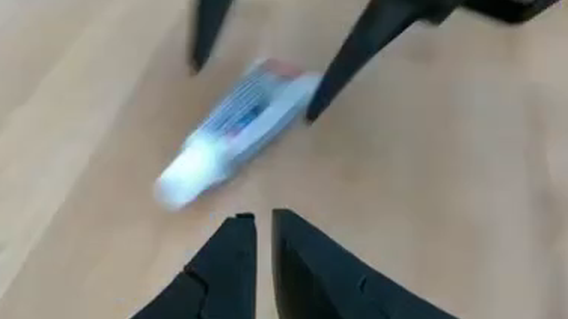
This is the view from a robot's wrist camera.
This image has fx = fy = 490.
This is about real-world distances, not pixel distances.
Tell me how far it is between the spot at pixel 506,211 and the spot at pixel 461,191. Use a full sentence.
The 3D distance between the spot at pixel 506,211 and the spot at pixel 461,191 comes to 1.9 centimetres.

What is the Euclidean distance between the spot at pixel 552,14 and the spot at pixel 528,118? Use a full sentence.
In the real scene, the spot at pixel 552,14 and the spot at pixel 528,118 are separated by 9.5 centimetres, point to point.

What's the z-distance of the spot at pixel 493,209 from the camera? Use a full sentence.
The image puts the spot at pixel 493,209 at a depth of 21.6 centimetres.

What is the depth separation between the spot at pixel 506,211 and the spot at pixel 528,118, the farther of the two? Use a full sentence.
Compared with the spot at pixel 506,211, the spot at pixel 528,118 is farther from the lens by 3.5 centimetres.

Give the 3D distance separating the spot at pixel 509,59 and the spot at pixel 41,206. Use a full sentence.
The real-world distance between the spot at pixel 509,59 and the spot at pixel 41,206 is approximately 24.7 centimetres.

